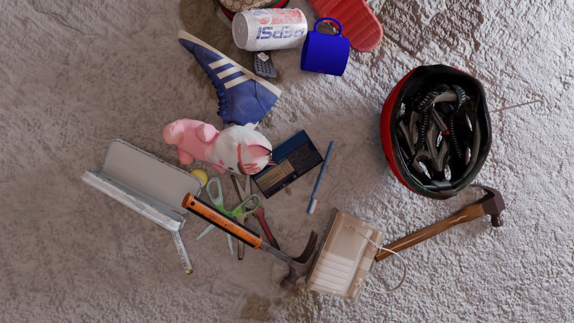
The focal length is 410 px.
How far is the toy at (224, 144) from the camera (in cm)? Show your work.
Edges: (162, 137), (271, 152)
Actual span across the line of sight ≈ 21.3 cm
Span in the image = √((271 − 162)² + (152 − 137)²) = 110 px
Depth = focal length × actual span ÷ span in the image = 410 × 21.3 ÷ 110 = 79.4 cm
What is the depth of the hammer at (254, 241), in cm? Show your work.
Edges: (186, 194), (296, 284)
Actual span across the line of sight ≈ 28.9 cm
Span in the image = √((296 − 186)² + (284 − 194)²) = 142 px
Depth = focal length × actual span ÷ span in the image = 410 × 28.9 ÷ 142 = 83.4 cm
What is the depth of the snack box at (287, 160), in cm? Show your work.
Edges: (255, 183), (313, 144)
Actual span across the line of sight ≈ 15.0 cm
Span in the image = √((313 − 255)² + (183 − 144)²) = 70 px
Depth = focal length × actual span ÷ span in the image = 410 × 15.0 ÷ 70 = 87.9 cm
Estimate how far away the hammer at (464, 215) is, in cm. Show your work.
Edges: (374, 259), (503, 221)
Actual span across the line of sight ≈ 30.4 cm
Span in the image = √((503 − 374)² + (259 − 221)²) = 134 px
Depth = focal length × actual span ÷ span in the image = 410 × 30.4 ÷ 134 = 93.0 cm
